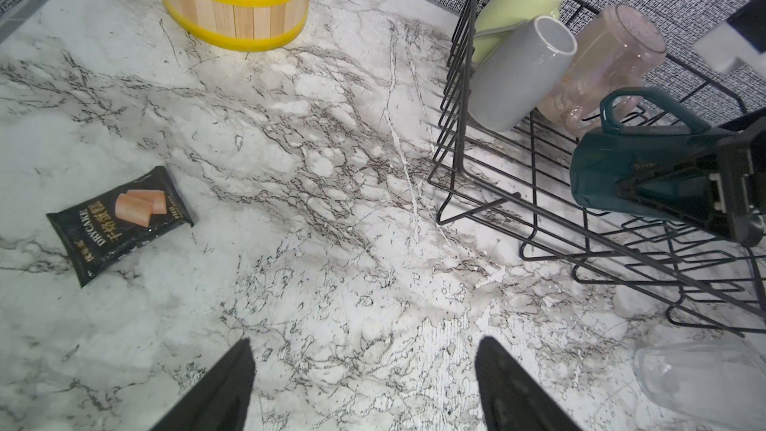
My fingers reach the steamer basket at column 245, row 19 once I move 11 cm to the left, 10 cm up and 26 cm forward.
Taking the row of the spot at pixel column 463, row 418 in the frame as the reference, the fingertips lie above it.
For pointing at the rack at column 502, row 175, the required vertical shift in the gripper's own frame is down.
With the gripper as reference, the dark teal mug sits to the right.
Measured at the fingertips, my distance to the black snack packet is 21 cm.
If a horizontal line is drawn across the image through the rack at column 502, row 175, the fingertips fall below it.
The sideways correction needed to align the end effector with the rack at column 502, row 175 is 18 cm to the right.
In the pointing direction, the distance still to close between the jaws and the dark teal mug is 17 cm.
